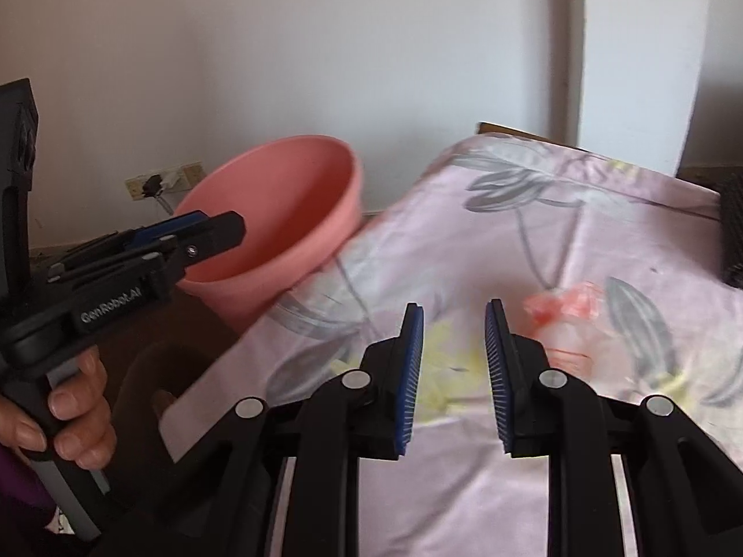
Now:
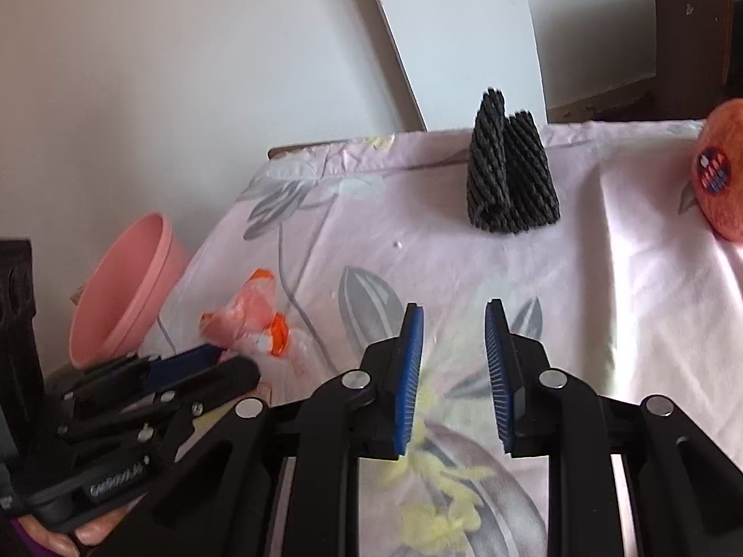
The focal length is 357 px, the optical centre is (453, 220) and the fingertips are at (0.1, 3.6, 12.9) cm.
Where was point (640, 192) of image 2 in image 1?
out of view
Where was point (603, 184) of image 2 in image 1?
out of view
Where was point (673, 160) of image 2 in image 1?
out of view
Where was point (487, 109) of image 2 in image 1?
out of view
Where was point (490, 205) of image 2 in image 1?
out of view
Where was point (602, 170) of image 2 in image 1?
out of view
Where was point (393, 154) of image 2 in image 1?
[640, 185]
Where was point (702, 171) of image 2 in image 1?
out of view
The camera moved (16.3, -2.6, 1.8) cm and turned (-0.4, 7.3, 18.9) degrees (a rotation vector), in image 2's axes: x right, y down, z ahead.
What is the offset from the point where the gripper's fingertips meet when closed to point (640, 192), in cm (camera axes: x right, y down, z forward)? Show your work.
Match in image 1: out of view, so can't triangulate
Depth by eye: about 19.9 cm
Right of the camera: about 11.7 cm
Down from the camera: about -1.8 cm
Offset = (right, down, depth) - fingertips = (11.7, -1.8, 19.9) - (0.1, 3.6, 12.9) = (11.6, -5.4, 7.0) cm
Between the fingers? no
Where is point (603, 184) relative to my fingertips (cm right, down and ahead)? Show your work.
Match in image 1: out of view, so can't triangulate
Depth by eye: about 20.7 cm
Right of the camera: about 9.4 cm
Down from the camera: about -2.3 cm
Offset = (right, down, depth) - fingertips = (9.4, -2.3, 20.7) - (0.1, 3.6, 12.9) = (9.3, -5.9, 7.8) cm
Between the fingers? no
